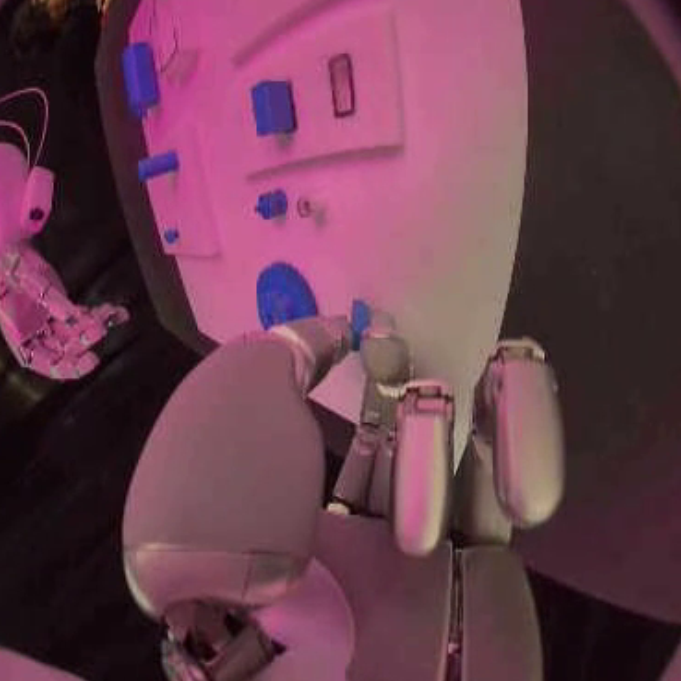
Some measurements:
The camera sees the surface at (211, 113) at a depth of 14.8 cm.
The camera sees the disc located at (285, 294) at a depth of 17.1 cm.
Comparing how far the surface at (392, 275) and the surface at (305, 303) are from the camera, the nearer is the surface at (392, 275).
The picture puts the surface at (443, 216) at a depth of 10.3 cm.
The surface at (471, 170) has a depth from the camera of 8.7 cm.
